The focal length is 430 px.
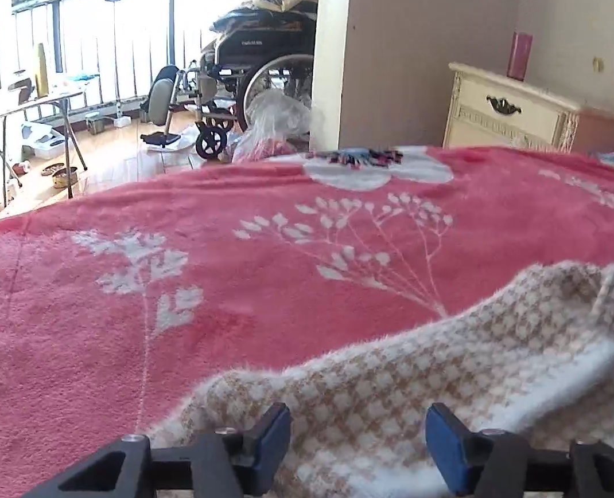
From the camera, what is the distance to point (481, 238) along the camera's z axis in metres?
0.391

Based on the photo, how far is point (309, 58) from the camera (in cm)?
164.2

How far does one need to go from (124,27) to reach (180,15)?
397 millimetres

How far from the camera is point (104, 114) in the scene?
8.593 feet

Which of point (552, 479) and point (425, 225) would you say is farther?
point (425, 225)

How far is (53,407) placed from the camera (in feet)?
0.701

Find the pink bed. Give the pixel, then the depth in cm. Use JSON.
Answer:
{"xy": [124, 293], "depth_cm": 30.2}

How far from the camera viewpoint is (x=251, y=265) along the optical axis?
0.331 metres

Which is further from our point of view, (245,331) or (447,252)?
(447,252)

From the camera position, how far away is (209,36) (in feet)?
6.069

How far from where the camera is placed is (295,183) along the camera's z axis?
46.3 centimetres

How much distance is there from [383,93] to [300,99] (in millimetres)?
396

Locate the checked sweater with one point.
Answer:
[383, 379]

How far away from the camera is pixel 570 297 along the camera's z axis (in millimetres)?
260

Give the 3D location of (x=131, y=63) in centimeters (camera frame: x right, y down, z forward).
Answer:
(-125.6, -134.1, 267.3)

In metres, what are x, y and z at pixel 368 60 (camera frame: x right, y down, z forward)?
(0.196, -0.665, 1.388)

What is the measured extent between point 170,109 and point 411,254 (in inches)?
71.31

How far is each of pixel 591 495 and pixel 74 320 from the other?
31.3 centimetres

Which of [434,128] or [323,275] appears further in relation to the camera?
[434,128]
